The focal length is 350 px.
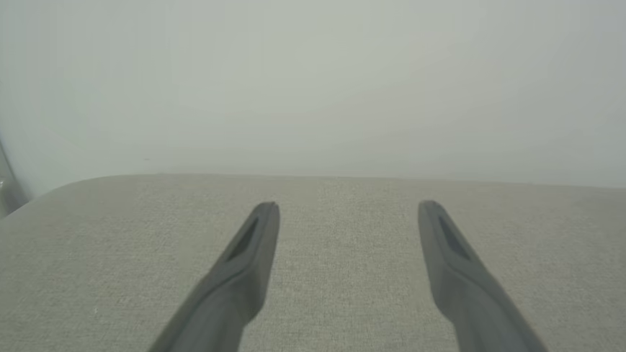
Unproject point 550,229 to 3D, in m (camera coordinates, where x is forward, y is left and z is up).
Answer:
(0.352, -0.258, -0.058)

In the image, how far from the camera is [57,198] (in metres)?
0.468

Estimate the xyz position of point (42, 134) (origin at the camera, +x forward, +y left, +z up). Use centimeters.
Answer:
(73.9, 51.6, 8.0)

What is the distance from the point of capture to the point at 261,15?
1.958ft

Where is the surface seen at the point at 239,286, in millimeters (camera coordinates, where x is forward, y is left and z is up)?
(82, 16, -25)

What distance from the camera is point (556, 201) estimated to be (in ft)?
1.366

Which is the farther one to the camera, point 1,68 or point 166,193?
point 1,68

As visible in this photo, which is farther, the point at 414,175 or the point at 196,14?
the point at 414,175

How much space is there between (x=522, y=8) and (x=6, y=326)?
0.744 metres

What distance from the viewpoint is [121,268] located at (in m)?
0.322

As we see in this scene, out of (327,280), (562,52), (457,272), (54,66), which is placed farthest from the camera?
(54,66)

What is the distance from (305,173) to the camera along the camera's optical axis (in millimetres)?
717

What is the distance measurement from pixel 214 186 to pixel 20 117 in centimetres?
50.6

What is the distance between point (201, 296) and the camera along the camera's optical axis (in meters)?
0.077

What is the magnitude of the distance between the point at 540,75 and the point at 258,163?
21.77 inches

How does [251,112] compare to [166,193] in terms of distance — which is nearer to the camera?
[166,193]

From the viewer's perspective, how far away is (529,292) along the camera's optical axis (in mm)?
271

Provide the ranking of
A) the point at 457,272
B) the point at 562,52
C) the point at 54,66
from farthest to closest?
the point at 54,66
the point at 562,52
the point at 457,272

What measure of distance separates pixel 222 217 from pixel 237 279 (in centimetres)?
32.2

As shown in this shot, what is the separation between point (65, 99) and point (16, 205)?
0.920 ft

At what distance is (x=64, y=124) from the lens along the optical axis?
0.723m

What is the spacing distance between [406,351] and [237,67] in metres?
0.546

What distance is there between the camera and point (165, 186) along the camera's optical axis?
0.480m
